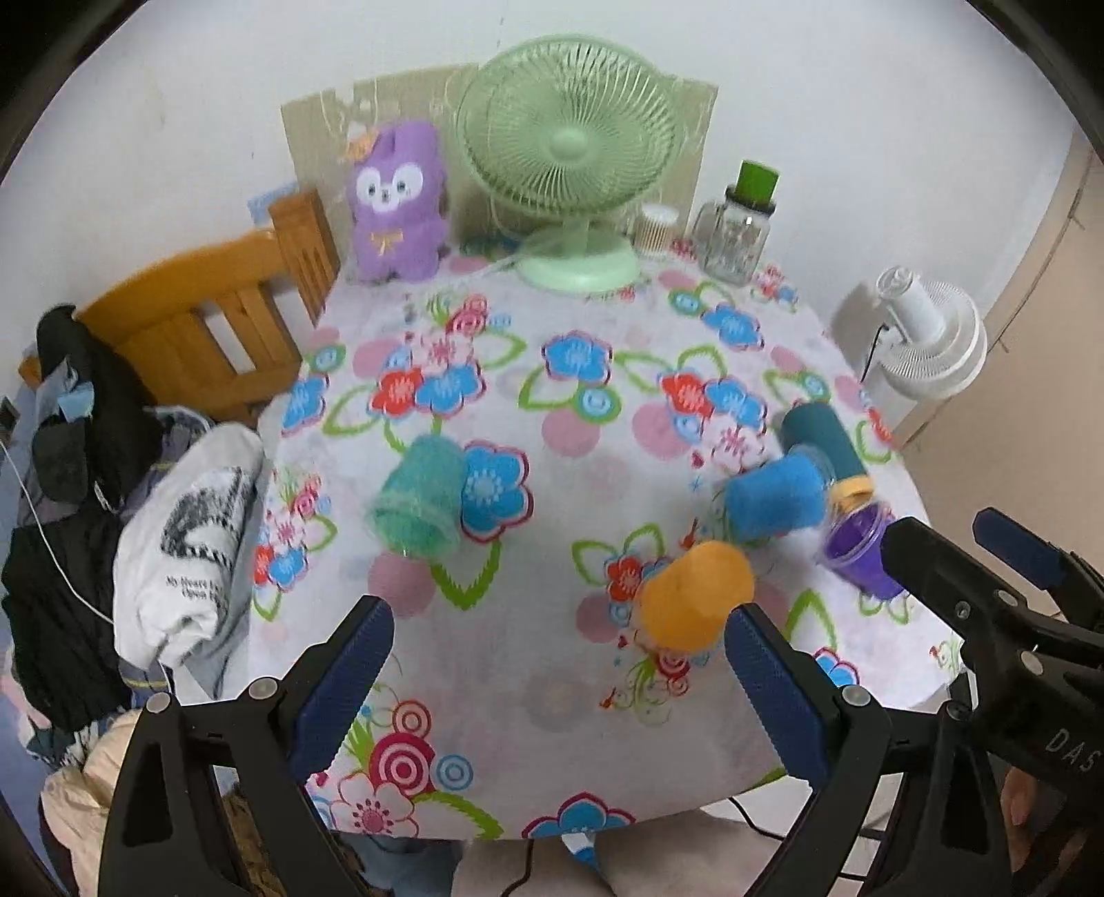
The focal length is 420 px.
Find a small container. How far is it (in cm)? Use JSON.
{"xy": [655, 228], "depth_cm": 51.5}
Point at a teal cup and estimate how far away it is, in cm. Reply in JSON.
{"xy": [417, 505], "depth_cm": 27.1}
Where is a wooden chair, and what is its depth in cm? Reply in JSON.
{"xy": [207, 324], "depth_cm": 54.8}
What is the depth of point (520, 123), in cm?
28.0
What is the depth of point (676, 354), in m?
0.45
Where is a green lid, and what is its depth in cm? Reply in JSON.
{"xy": [755, 183], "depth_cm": 40.3}
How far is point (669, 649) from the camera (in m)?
0.29
